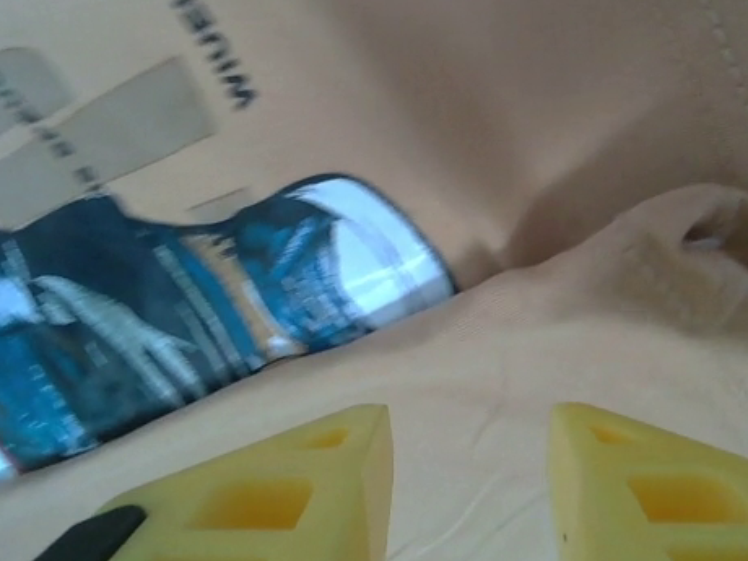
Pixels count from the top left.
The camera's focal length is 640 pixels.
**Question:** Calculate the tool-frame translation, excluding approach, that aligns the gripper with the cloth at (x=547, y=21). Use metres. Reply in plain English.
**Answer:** It's 0.012 m to the right and 0.053 m up.

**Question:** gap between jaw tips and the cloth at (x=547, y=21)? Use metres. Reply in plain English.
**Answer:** The cloth at (x=547, y=21) is 0.063 m away.

